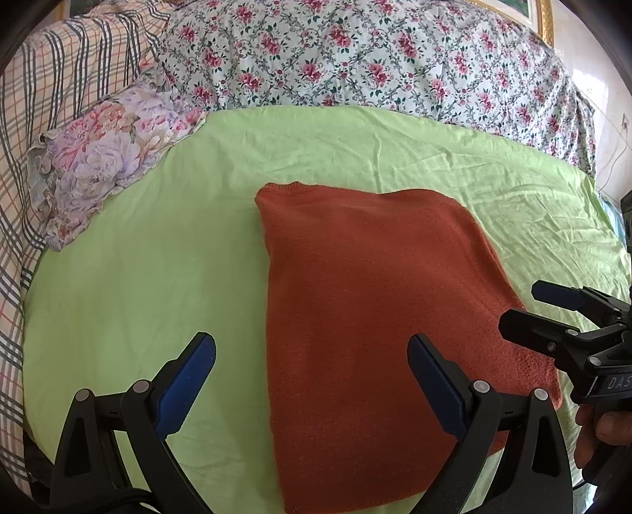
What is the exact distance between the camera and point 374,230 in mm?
210

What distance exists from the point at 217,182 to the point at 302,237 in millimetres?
227

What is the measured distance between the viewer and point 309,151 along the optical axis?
384 millimetres

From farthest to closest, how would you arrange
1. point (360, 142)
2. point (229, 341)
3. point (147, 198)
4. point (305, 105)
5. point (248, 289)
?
point (305, 105) → point (360, 142) → point (147, 198) → point (248, 289) → point (229, 341)

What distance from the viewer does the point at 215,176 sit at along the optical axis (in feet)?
1.16

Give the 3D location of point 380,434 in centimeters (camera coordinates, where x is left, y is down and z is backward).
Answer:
(-4.1, 10.1, -11.8)

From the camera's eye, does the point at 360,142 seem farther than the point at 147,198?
Yes

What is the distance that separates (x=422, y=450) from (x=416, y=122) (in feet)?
1.84

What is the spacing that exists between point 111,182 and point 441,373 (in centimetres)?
56.2

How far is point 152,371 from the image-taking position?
162 mm

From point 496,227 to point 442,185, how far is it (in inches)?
4.60

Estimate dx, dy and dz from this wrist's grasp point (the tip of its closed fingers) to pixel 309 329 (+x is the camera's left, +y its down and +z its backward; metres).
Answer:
(0.001, 0.007, -0.027)

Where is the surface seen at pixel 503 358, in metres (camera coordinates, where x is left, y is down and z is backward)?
(-0.149, 0.072, -0.136)

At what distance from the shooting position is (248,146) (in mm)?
399

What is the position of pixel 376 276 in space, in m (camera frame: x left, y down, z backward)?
(-0.048, 0.007, -0.176)

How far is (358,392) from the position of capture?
0.434 ft

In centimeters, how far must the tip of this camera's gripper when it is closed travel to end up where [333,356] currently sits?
3.0

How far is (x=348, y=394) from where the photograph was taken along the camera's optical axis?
0.13 m

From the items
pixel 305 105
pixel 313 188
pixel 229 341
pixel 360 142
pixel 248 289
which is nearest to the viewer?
pixel 229 341

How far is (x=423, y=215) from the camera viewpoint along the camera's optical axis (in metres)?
0.22

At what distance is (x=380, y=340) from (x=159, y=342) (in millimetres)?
185

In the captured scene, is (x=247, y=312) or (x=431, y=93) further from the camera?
(x=431, y=93)

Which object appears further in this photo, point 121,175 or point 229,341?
point 121,175

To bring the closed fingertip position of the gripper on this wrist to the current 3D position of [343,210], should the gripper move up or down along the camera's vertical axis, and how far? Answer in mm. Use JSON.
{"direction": "up", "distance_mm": 88}

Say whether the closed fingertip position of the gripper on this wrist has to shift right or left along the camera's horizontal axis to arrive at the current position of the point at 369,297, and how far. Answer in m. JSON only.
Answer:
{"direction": "right", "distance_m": 0.041}

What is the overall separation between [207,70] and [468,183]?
61.7 centimetres

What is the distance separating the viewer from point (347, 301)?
0.540ft
